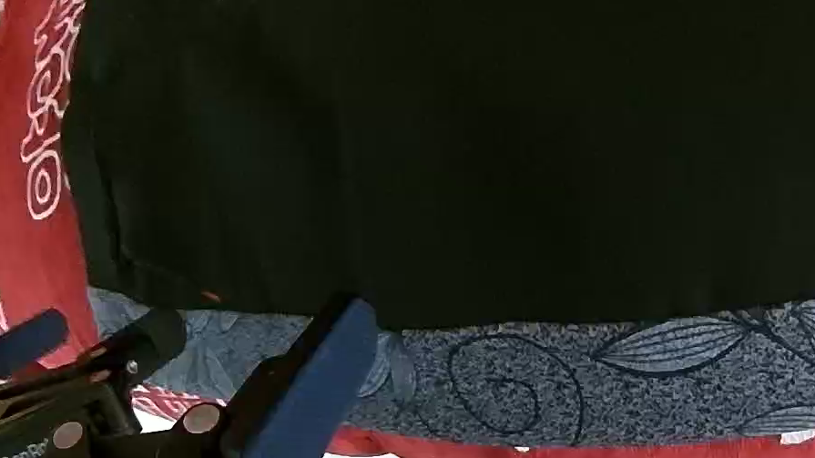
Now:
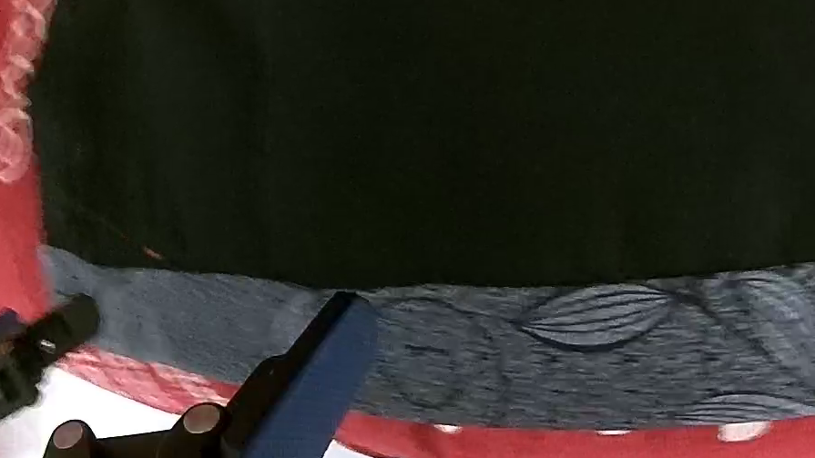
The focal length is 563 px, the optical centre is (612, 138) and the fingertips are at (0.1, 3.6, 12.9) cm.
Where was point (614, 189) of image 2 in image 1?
[688, 230]
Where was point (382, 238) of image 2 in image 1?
[461, 280]
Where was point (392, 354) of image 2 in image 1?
[471, 387]
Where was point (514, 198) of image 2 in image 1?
[593, 240]
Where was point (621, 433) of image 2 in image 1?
[688, 445]
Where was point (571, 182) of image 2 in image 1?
[647, 224]
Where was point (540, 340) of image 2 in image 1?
[617, 369]
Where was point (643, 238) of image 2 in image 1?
[715, 274]
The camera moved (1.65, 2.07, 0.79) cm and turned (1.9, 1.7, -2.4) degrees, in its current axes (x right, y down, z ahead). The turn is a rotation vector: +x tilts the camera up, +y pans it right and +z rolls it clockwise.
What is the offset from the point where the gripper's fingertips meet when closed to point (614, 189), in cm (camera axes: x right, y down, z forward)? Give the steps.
Same point in image 1: (688, 230)
Lens distortion: small
Without the rotation = (688, 230) rotated by (-1.9, -1.7, 2.4) degrees = (667, 252)
Parallax in y = 252 - 189 = 63 px
Pixels from centre = 252 - 138 = 114 px
Depth = (focal length * move down - pixels from centre * move ahead) / parallax = (563 * 2.07 - 114 * 0.79) / 63 = (1165.41 - 90.06) / 63 = 1075.35 / 63 = 17.1 cm
Right of the camera = (x - centre x) * depth / focal length = (614 - 612) * 17.1 / 563 = 0.1 cm
Down from the camera = (y - centre y) * depth / focal length = (189 - 138) * 17.1 / 563 = 1.5 cm
From the fingertips = (right, down, depth) - fingertips = (0.1, 1.5, 17.1) - (0.1, 3.6, 12.9) = (0.0, -2.1, 4.2) cm
If I closed now, would that point be between the fingertips? no
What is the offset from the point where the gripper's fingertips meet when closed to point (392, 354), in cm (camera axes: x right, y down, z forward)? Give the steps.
Same point in image 1: (471, 387)
Lens distortion: noticeable, but triangulation still works here
Without the rotation = (471, 387) rotated by (-1.9, -1.7, 2.4) degrees = (440, 405)
Parallax in y = 405 - 354 = 51 px
Pixels from centre = 405 - 138 = 267 px
Depth = (focal length * move down - pixels from centre * move ahead) / parallax = (563 * 2.07 - 267 * 0.79) / 51 = (1165.41 - 210.93) / 51 = 954.48 / 51 = 18.7 cm
Right of the camera ~ -8.2 cm
Down from the camera ~ 8.1 cm
From the fingertips = (right, down, depth) - fingertips = (-8.2, 8.1, 18.7) - (0.1, 3.6, 12.9) = (-8.3, 4.5, 5.8) cm
If I closed now, would that point be between the fingertips? no
